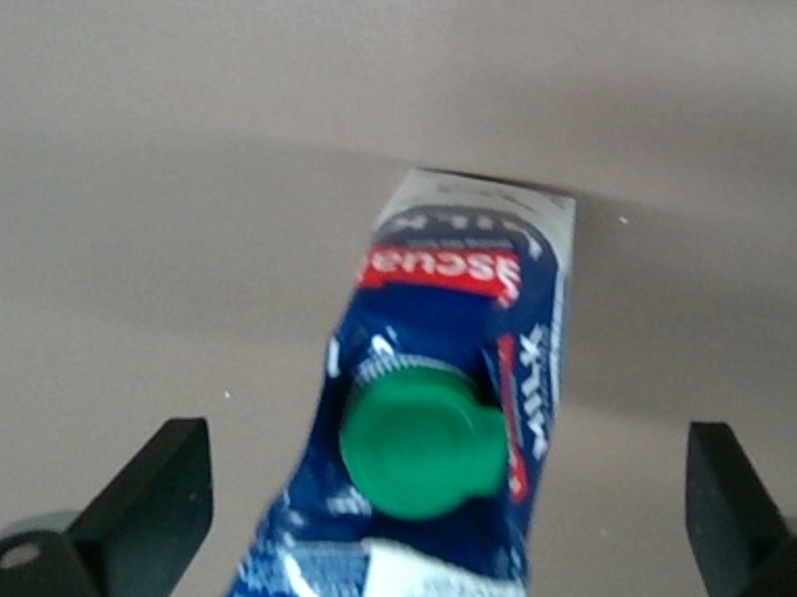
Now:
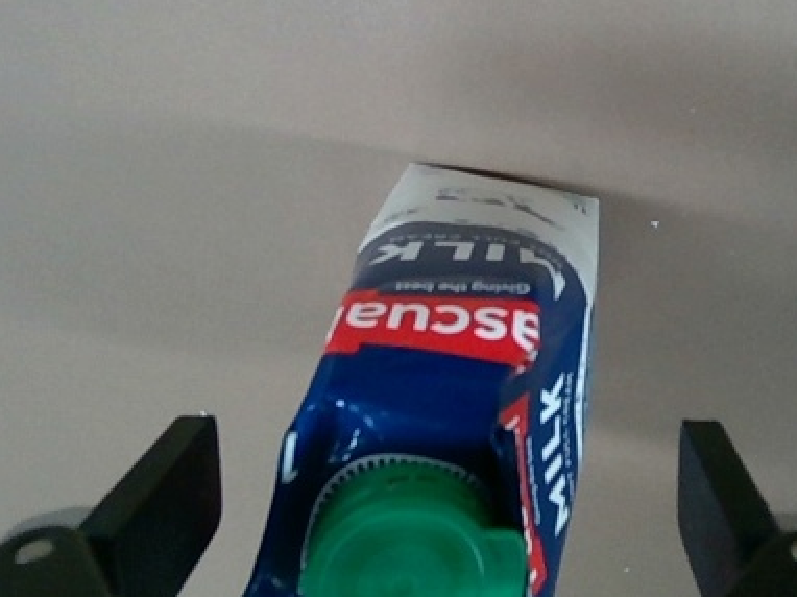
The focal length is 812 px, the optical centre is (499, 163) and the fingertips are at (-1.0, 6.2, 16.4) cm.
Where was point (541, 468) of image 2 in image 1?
[522, 400]
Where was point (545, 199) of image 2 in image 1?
[528, 195]
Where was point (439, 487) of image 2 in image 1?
[443, 377]
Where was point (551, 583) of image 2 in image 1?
[531, 498]
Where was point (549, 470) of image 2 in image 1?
[529, 404]
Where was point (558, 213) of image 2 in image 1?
[538, 205]
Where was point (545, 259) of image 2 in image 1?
[525, 230]
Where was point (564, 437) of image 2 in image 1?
[542, 381]
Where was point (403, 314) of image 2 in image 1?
[415, 261]
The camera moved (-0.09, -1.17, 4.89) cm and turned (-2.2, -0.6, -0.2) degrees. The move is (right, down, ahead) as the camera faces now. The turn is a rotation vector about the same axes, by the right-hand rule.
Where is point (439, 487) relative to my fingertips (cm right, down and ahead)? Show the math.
In image 1: (443, 377)
Lens distortion: small
With the camera's turn undone = (443, 377) rotated by (2.2, 0.6, 0.2) degrees = (451, 344)
Parallax in y = 344 - 487 = -143 px
Pixels from centre = 344 - 163 = 181 px
Depth = (focal length * move down - pixels from centre * move ahead) / parallax = (812 * (-1.17) - 181 * 4.89) / (-143) = (-950.04 - 885.09) / (-143) = -1835.13 / (-143) = 12.8 cm
Right of the camera = (x - centre x) * depth / focal length = (439 - 499) * 12.8 / 812 = -0.9 cm
Down from the camera = (y - centre y) * depth / focal length = (487 - 163) * 12.8 / 812 = 5.1 cm
From the fingertips = (right, down, depth) - fingertips = (-0.9, 5.1, 12.8) - (-1.0, 6.2, 16.4) = (0.1, -1.1, -3.6) cm
If I closed now, would that point be between the fingertips? maybe
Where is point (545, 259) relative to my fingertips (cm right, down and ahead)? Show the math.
In image 1: (525, 230)
Lens distortion: small
With the camera's turn undone = (525, 230) rotated by (2.2, 0.6, 0.2) degrees = (533, 199)
Parallax in y = 199 - 259 = -60 px
Pixels from centre = 199 - 163 = 36 px
Depth = (focal length * move down - pixels from centre * move ahead) / parallax = (812 * (-1.17) - 36 * 4.89) / (-60) = (-950.04 - 176.04) / (-60) = -1126.08 / (-60) = 18.8 cm
Right of the camera = (x - centre x) * depth / focal length = (545 - 499) * 18.8 / 812 = 1.1 cm
Down from the camera = (y - centre y) * depth / focal length = (259 - 163) * 18.8 / 812 = 2.2 cm
From the fingertips = (right, down, depth) - fingertips = (1.1, 2.2, 18.8) - (-1.0, 6.2, 16.4) = (2.1, -4.0, 2.4) cm
If I closed now, would that point be between the fingertips? no
